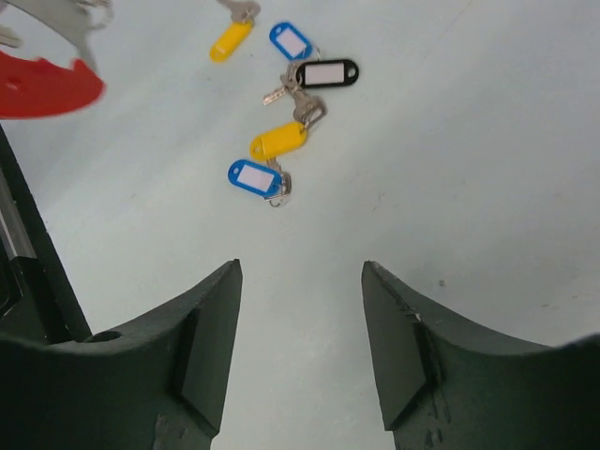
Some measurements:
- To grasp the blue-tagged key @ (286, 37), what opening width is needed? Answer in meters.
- 0.021m
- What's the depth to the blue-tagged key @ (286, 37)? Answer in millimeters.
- Roughly 305mm.
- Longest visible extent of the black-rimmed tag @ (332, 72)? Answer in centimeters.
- Around 4.9cm long.
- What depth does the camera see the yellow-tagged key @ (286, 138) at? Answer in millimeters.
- 281mm, roughly.
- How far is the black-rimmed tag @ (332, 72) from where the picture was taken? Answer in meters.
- Close to 0.279m.
